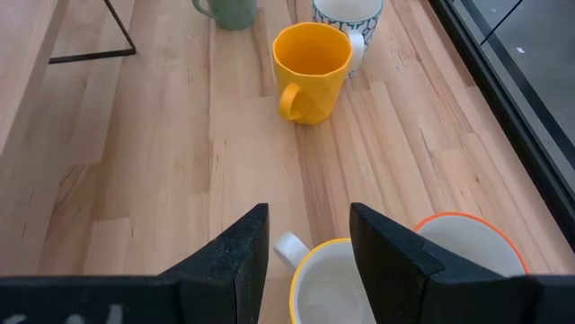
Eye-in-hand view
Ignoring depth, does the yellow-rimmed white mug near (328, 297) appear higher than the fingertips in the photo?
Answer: No.
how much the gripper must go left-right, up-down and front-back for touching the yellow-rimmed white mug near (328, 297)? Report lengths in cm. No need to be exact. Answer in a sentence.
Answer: Move 3 cm to the right, 15 cm down and 11 cm forward.
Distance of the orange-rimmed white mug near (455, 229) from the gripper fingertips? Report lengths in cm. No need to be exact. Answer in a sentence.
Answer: The gap is 17 cm.
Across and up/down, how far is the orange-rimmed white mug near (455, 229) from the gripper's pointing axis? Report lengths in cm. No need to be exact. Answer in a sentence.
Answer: Aligning the claw with the orange-rimmed white mug near (455, 229) in the end effector's frame takes 12 cm to the right and 7 cm down.
